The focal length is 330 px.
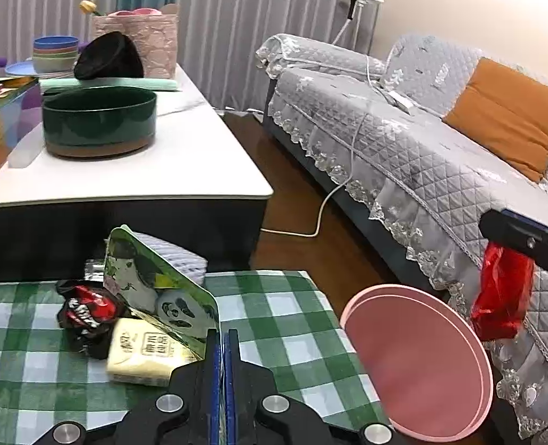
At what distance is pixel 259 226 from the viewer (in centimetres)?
34.2

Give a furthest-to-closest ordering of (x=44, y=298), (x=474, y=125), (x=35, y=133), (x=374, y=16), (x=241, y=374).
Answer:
1. (x=374, y=16)
2. (x=474, y=125)
3. (x=35, y=133)
4. (x=44, y=298)
5. (x=241, y=374)

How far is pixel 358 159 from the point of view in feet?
3.288

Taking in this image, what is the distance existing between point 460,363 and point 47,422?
0.527 metres

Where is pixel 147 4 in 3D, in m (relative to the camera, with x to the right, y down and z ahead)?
(-0.664, -1.302, 1.502)

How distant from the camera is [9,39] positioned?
1266 millimetres

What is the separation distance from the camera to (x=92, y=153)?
30.5cm

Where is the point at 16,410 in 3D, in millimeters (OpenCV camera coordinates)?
(-196, 143, 163)

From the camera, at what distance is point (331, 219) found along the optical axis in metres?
1.158

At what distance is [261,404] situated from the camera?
0.236ft

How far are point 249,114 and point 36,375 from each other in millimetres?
2166

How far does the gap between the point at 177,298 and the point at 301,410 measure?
68mm

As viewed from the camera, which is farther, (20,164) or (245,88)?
(245,88)

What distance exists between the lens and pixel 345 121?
105.8cm

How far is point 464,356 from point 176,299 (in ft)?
1.559

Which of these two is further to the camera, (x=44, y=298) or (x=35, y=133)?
(x=35, y=133)

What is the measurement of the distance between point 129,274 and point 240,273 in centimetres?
24.0

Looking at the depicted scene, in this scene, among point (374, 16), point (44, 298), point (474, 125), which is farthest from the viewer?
point (374, 16)

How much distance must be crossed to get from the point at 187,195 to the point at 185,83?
23.39 inches

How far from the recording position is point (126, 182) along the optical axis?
28.5cm

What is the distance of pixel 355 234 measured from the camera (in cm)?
110.2

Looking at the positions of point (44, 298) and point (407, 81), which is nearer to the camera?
point (44, 298)

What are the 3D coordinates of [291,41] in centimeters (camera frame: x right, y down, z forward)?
(11.7, -92.5, 150.4)
